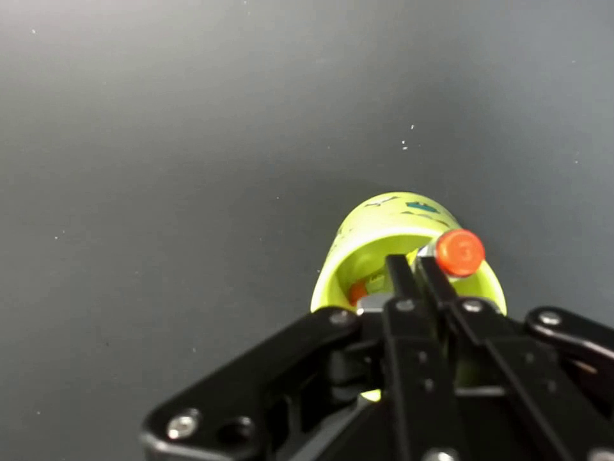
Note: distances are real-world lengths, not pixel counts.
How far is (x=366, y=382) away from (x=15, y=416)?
375 mm

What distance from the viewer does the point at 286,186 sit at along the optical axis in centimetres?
30.0

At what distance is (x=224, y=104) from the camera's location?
0.29 meters

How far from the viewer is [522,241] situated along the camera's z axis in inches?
11.28

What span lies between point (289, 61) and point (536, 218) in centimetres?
17.7

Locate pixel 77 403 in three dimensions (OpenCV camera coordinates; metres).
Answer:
(-0.178, 0.134, 0.372)

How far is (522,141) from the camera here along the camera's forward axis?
10.65 inches

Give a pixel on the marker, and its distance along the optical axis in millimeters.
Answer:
(460, 253), 161 millimeters

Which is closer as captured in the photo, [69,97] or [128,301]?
[69,97]

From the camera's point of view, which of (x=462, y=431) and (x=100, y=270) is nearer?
(x=462, y=431)

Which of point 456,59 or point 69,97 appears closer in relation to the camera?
point 456,59

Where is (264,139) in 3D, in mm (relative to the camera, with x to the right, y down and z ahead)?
(-26, -57, 294)

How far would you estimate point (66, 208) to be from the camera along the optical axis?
32.8cm

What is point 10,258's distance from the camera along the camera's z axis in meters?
0.34

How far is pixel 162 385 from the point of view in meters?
0.36

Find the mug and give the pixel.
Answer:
(393, 214)

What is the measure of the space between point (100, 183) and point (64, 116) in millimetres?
46

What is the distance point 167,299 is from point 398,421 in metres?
0.28

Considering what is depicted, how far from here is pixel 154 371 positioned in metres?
0.35
